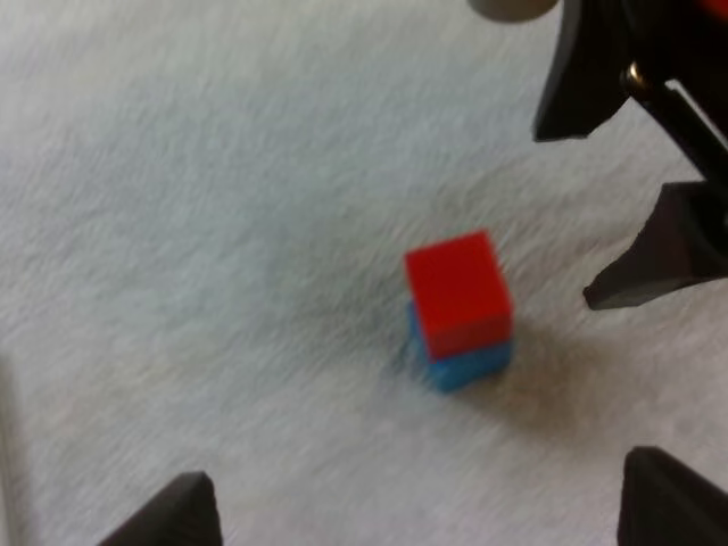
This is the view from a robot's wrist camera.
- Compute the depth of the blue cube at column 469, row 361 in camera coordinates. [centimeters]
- 33.6 cm, roughly.
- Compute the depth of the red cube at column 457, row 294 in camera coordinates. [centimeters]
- 31.3 cm, roughly.
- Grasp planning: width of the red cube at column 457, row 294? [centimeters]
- I'd say 4.2 cm.
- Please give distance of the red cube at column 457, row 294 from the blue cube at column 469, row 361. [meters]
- Roughly 0.041 m in a straight line.
